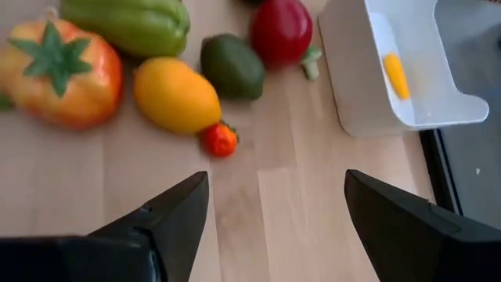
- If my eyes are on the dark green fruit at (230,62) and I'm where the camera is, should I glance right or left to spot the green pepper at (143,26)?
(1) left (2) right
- (1)
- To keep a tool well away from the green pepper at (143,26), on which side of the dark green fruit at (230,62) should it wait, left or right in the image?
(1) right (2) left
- (1)
